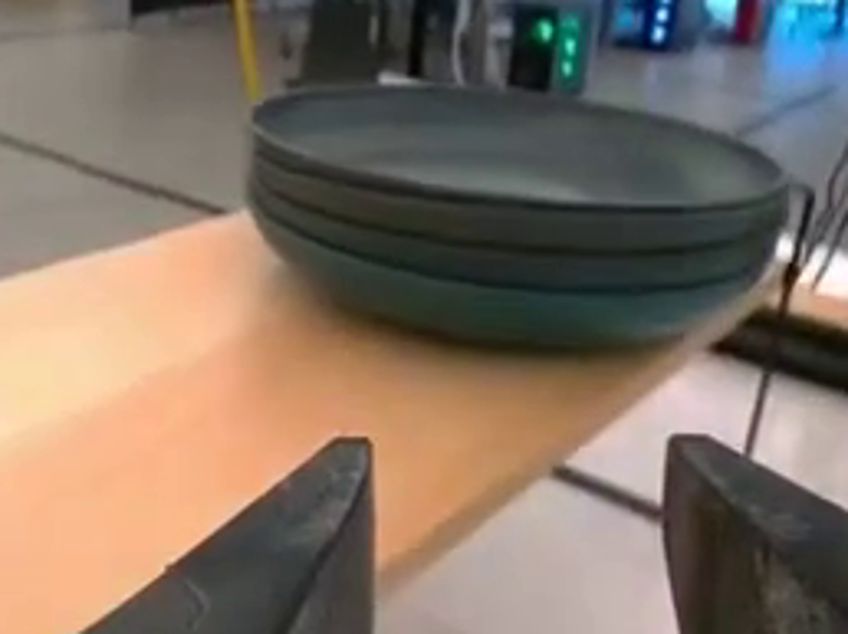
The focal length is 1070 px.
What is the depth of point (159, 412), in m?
0.308
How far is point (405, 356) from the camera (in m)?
0.349
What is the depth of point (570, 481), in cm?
56.7
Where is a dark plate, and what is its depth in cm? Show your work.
Pixel: (540, 320)
Opposite edges: (297, 270), (701, 321)
Span in the image = √((701 - 297)² + (321 - 270)²) = 407 px
Real span ≈ 13.6 cm
Depth = focal length · real span / span in the image = 1070 · 13.6 / 407 = 35.8 cm
